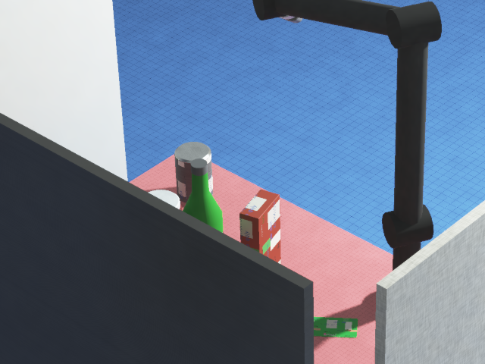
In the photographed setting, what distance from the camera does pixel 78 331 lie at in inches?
110.35

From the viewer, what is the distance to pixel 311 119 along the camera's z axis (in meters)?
5.03

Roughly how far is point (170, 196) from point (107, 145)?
527 mm

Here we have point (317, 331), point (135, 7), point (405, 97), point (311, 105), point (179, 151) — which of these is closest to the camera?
point (405, 97)

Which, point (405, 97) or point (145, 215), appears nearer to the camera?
point (145, 215)

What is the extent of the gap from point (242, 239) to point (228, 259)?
2.428 ft

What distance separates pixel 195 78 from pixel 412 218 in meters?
2.29

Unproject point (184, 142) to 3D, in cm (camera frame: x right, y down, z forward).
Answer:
(-17.1, -11.7, 495.7)

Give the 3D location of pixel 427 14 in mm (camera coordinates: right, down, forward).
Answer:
(307, -279, 2798)

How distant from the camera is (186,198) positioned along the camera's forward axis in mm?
3419

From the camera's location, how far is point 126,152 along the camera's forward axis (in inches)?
193.74

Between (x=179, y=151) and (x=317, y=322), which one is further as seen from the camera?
(x=179, y=151)

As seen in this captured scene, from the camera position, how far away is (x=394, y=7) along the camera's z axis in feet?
9.34

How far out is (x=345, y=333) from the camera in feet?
10.14

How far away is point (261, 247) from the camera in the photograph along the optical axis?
123.76 inches

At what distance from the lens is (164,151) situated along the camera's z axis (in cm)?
492.2

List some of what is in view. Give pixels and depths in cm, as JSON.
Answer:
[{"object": "box", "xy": [262, 224], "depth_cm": 312.2}]

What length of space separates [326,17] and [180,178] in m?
0.58
